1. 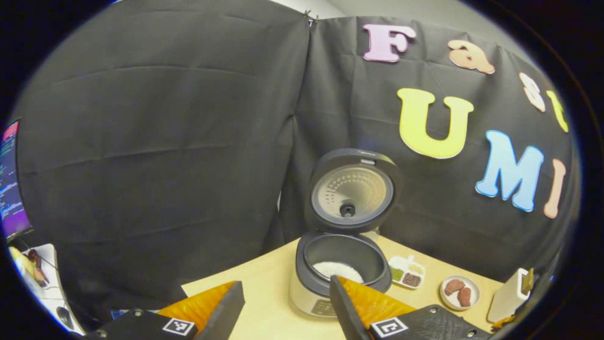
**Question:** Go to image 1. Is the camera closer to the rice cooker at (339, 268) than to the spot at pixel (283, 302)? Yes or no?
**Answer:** No

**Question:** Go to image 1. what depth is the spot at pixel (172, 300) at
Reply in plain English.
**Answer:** Approximately 69.1 centimeters.

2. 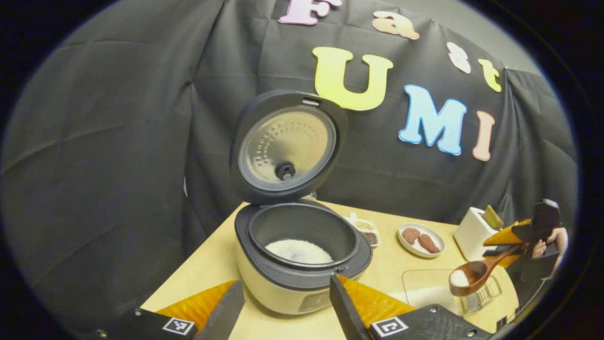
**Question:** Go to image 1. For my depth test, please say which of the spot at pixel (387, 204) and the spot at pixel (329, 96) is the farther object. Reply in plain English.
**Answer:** The spot at pixel (329, 96) is deeper.

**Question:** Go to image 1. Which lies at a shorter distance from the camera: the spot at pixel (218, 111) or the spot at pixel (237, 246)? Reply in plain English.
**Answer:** The spot at pixel (218, 111) is nearer the lens.

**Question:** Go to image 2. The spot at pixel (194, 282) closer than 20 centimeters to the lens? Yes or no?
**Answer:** No

